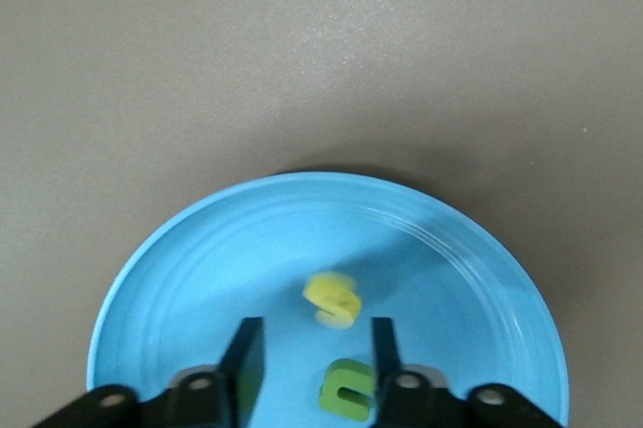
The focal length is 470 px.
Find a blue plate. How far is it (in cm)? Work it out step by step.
Position in the image: (235, 257)
Edge pixels: (100, 311), (548, 311)
Size in the image = 548 - 100 = 448 px
Actual size ~ 18.1 cm
Depth = focal length * actual size / size in the image = 470 * 18.1 / 448 = 19.0 cm
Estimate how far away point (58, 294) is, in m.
0.217
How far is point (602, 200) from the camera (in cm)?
19.7
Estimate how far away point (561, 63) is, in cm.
18.9
